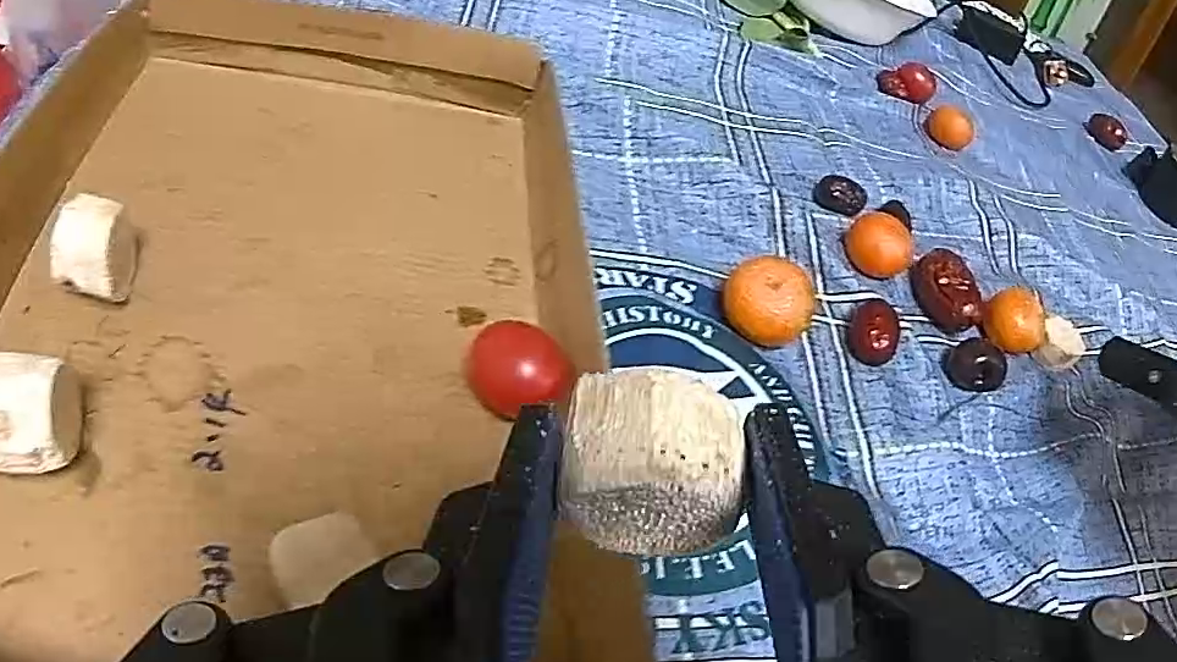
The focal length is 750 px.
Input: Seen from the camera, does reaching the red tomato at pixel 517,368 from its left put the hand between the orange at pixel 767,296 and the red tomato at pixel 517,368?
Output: No.
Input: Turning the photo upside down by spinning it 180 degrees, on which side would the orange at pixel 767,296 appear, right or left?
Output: Left.
